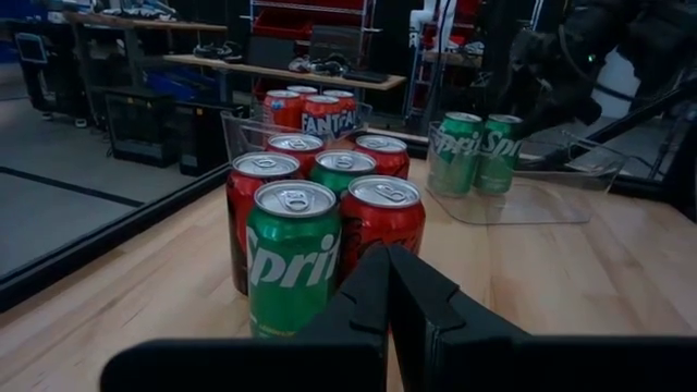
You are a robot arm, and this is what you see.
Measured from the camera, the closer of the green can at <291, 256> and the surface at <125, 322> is the green can at <291, 256>.
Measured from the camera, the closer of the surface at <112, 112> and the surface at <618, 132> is the surface at <618, 132>.
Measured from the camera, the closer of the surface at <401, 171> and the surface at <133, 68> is the surface at <401, 171>.
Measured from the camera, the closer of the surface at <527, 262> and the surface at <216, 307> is the surface at <216, 307>.
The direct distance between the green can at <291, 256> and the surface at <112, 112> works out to 3.31 metres.
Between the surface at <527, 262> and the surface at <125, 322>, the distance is 0.42 metres.
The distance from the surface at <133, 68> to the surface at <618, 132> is 3.82 metres.
